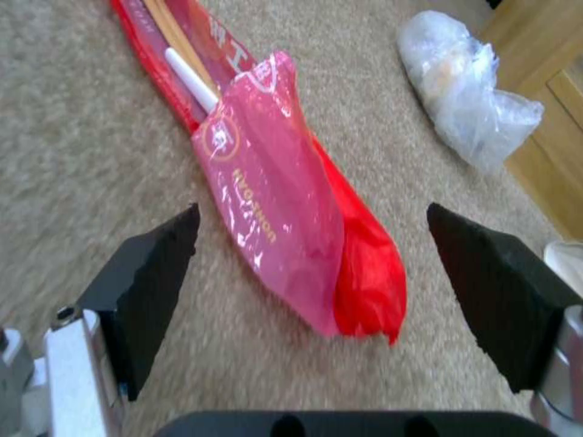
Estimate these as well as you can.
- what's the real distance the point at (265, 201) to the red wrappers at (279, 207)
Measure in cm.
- Straight line: 0.8 centimeters.
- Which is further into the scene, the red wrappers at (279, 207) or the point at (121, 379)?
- The red wrappers at (279, 207) is deeper.
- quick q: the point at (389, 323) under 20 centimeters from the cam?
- yep
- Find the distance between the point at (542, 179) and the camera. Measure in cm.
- 36.9 centimeters or so.
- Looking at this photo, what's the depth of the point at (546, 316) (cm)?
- Estimated at 7.2 centimeters.
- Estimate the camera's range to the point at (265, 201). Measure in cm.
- Close to 14.9 centimeters.
